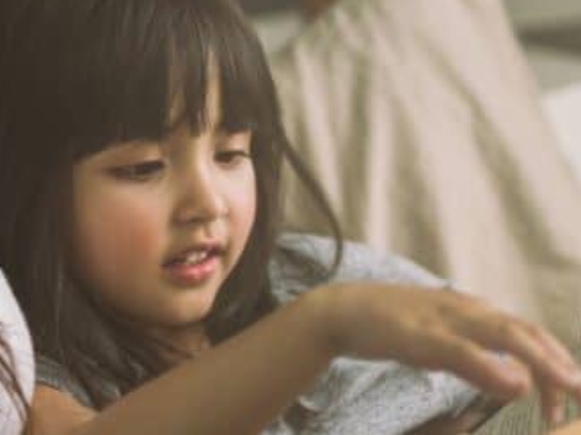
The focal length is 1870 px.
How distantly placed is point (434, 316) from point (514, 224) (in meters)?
0.64

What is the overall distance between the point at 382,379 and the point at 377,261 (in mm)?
118

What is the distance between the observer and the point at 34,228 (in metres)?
1.11

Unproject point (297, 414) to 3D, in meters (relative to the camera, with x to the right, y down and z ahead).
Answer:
(0.00, 0.13, 1.19)

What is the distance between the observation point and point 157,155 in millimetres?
1117

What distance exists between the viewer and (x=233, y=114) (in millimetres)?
1140

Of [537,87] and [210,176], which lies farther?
[537,87]

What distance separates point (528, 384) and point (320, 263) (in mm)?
417

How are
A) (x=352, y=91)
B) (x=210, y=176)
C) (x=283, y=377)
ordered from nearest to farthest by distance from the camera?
(x=283, y=377) → (x=210, y=176) → (x=352, y=91)

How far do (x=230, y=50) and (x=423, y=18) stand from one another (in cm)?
42

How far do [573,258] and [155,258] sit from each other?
49 cm

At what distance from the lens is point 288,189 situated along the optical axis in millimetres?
1385

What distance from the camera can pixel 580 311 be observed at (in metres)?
1.49

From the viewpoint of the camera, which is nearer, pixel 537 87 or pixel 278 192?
pixel 278 192

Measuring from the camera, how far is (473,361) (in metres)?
0.85

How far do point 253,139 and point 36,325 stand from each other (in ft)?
0.66

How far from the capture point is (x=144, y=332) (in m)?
1.17

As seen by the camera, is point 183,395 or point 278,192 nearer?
point 183,395

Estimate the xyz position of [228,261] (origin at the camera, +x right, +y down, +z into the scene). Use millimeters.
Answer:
(-38, 27, 1151)

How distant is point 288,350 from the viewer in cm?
92

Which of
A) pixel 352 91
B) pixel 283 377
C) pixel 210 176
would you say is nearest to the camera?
pixel 283 377

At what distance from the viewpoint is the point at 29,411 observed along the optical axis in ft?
3.35

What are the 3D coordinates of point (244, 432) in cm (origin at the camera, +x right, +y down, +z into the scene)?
(-2, 11, 97)
